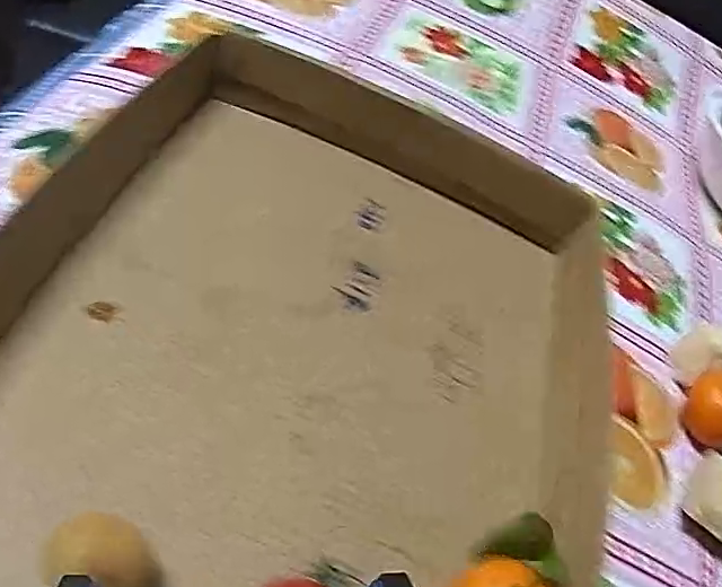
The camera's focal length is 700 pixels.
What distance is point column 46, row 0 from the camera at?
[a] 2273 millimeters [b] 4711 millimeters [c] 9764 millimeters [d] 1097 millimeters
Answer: [d] 1097 millimeters
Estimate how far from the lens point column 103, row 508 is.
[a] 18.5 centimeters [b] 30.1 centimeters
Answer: [a] 18.5 centimeters
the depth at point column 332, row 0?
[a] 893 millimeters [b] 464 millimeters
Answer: [b] 464 millimeters
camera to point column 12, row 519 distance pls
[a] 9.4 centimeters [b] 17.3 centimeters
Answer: [b] 17.3 centimeters
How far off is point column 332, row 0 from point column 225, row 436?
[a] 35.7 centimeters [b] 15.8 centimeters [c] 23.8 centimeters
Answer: [a] 35.7 centimeters
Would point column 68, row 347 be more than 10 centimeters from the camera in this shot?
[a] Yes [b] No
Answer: [a] Yes
